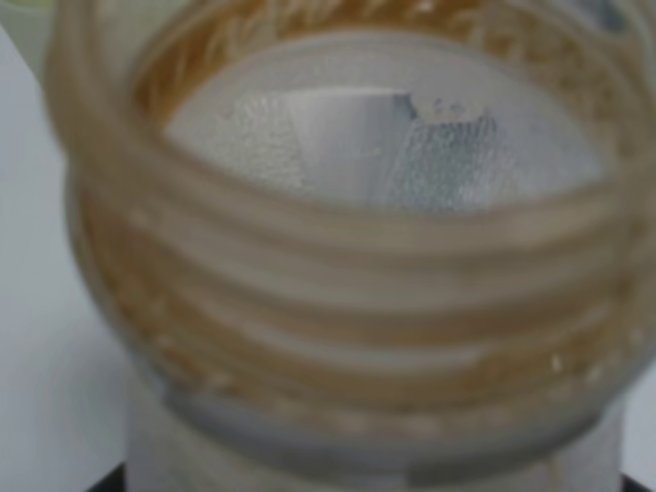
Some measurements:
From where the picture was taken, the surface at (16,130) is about 28.5 cm away.
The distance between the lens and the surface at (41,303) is 23.6 cm.
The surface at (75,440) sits 20.8 cm from the camera.
